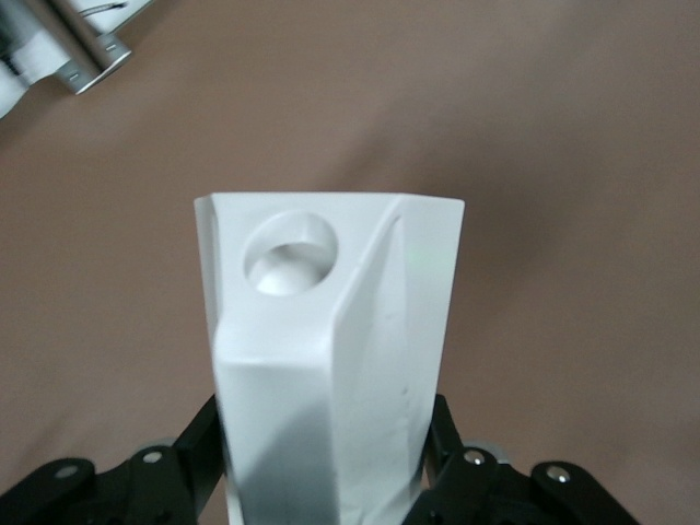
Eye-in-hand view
Q: Looking at this photo, would you say the spot at pixel (86, 321) is nearer to the camera than the cup near (328, 361)?
A: no
Q: what is distance of the spot at pixel (177, 81) to the camera
I need it in millimeters.
A: 533
Q: Straight-line distance, the cup near (328, 361) to the spot at pixel (330, 510), in millimeters?
A: 47
Q: Please tell me the depth of the spot at pixel (467, 105) as seen from the camera. I need it in millimeters.
A: 582
Q: What distance separates the spot at pixel (311, 357) from the camera, in millimeters?
A: 88
Q: Can you estimate how far the spot at pixel (86, 321) is from the spot at pixel (49, 89), in millimeters?
A: 286
